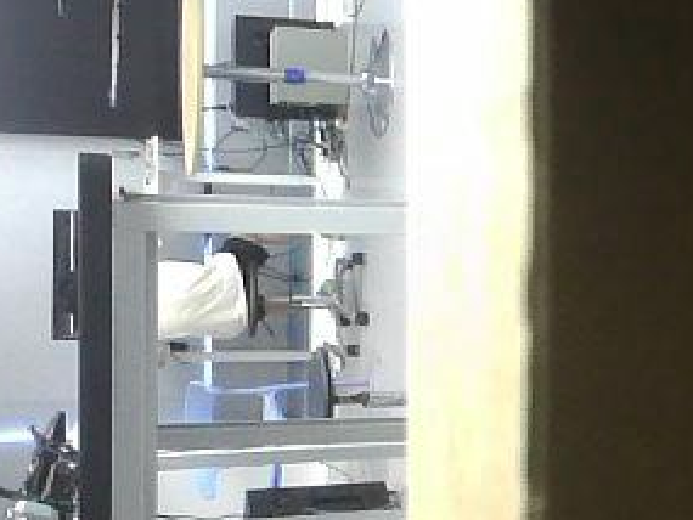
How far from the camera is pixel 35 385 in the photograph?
177.79 inches

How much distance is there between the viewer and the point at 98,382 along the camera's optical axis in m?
1.448

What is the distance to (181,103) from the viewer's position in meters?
4.232

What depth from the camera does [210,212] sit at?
1.527 m

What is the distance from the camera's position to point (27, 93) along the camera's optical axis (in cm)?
420.9

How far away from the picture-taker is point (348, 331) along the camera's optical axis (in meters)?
4.892

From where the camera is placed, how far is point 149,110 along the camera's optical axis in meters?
4.243

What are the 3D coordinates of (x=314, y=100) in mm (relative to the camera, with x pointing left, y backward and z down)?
(116, -4644, -606)

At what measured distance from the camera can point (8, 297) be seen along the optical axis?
444.2 centimetres

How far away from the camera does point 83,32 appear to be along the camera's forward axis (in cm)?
417.0

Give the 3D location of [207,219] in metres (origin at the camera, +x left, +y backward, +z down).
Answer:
(0.170, -1.524, -0.049)

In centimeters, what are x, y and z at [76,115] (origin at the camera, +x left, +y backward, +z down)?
(90.6, -424.1, -48.8)

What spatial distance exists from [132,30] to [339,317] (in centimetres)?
139.9
